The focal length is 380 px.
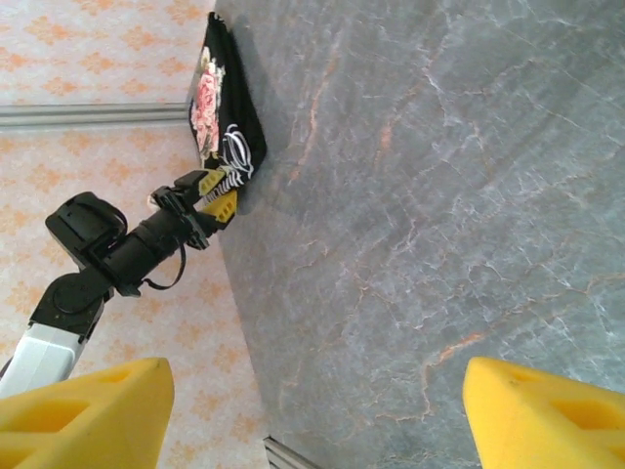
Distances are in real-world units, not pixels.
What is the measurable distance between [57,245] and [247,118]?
464mm

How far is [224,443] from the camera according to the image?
743 millimetres

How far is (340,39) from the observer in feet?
1.11

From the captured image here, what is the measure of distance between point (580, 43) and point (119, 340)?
0.77 m

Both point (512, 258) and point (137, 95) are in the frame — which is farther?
point (137, 95)

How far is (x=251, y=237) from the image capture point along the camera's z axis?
618mm

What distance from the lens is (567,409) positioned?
7.1cm

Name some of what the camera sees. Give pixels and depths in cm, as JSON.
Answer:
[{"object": "t-shirt", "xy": [222, 106], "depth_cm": 50.8}]

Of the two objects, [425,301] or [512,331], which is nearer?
[512,331]

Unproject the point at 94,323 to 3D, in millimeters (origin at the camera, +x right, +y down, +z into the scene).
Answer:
(-241, 100, 410)

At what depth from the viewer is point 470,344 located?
0.917 ft

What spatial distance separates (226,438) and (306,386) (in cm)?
31.6

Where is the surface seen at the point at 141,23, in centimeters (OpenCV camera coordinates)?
(-27.5, -32.4, 59.2)

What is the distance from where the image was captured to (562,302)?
0.22m

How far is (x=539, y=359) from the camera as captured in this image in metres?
0.23

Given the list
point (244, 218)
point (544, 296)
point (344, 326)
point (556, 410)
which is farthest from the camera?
point (244, 218)

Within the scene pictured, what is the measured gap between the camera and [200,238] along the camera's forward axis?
507mm

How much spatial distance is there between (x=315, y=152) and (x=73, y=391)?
14.07 inches
